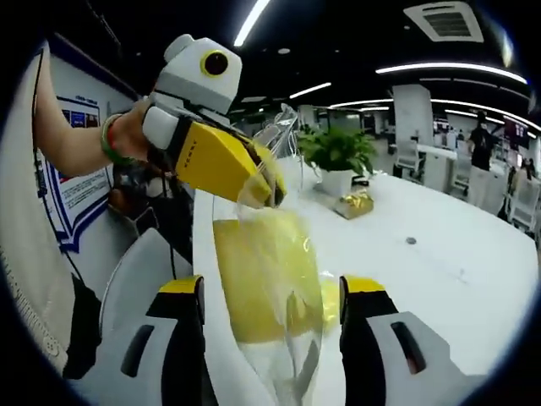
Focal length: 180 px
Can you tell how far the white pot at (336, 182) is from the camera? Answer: roughly 75.3 centimeters
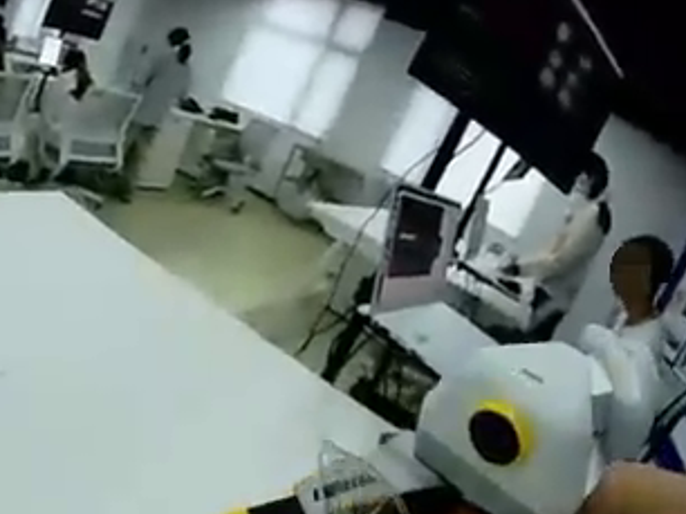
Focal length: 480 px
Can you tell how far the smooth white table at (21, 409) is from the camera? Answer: roughly 42.4 centimeters
